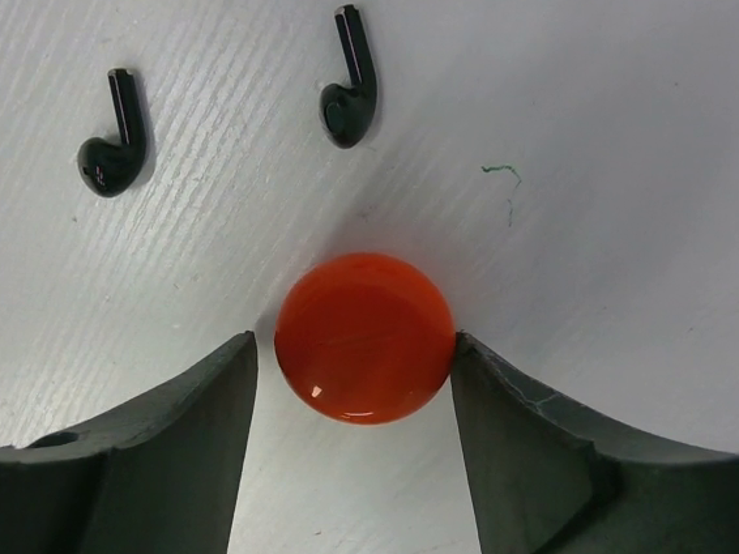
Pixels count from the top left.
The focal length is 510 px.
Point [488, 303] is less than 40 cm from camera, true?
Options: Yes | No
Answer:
Yes
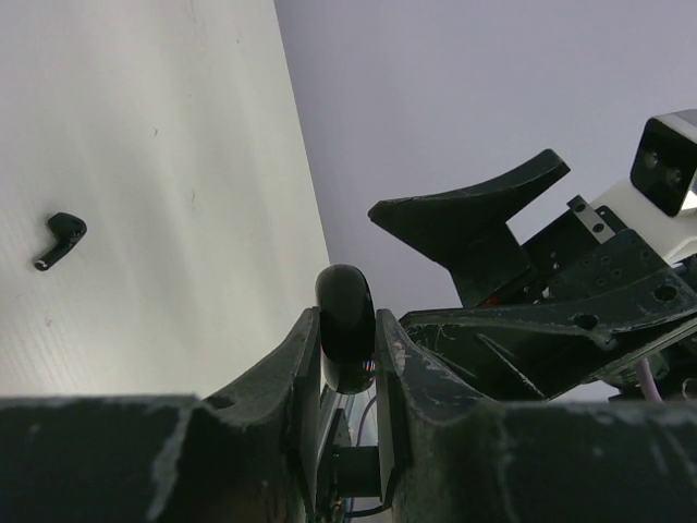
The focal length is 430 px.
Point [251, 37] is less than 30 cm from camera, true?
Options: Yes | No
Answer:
No
